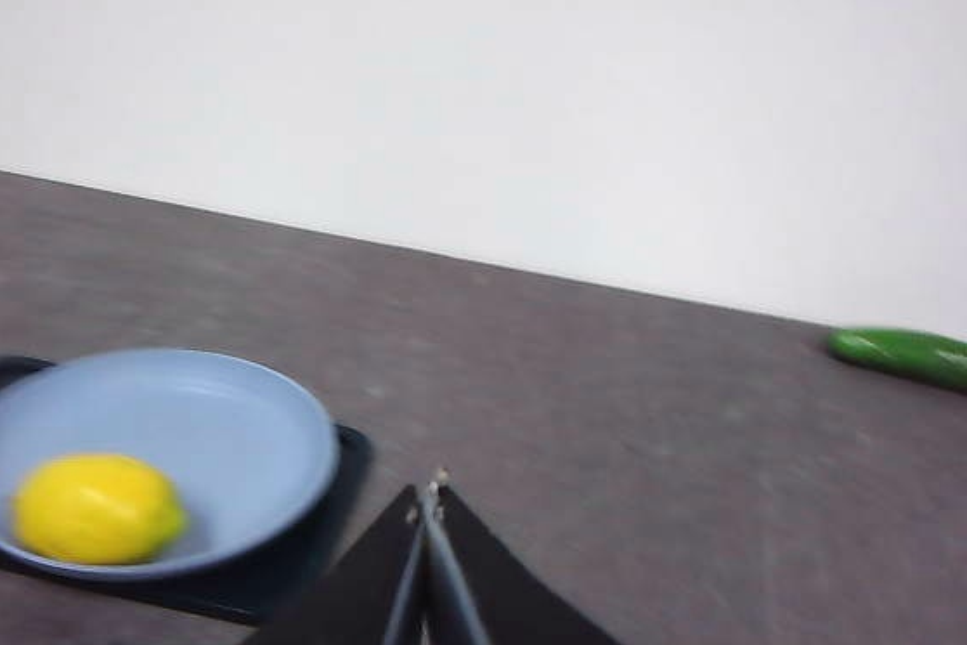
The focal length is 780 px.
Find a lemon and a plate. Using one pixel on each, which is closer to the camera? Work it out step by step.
Lemon: pixel (94, 507), depth ≈ 35.2 cm
Plate: pixel (231, 429), depth ≈ 48.5 cm
Comparison: 35.2 < 48.5
Answer: lemon
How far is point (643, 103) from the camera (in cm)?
70.8
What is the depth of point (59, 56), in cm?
76.6
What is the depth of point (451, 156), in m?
0.757
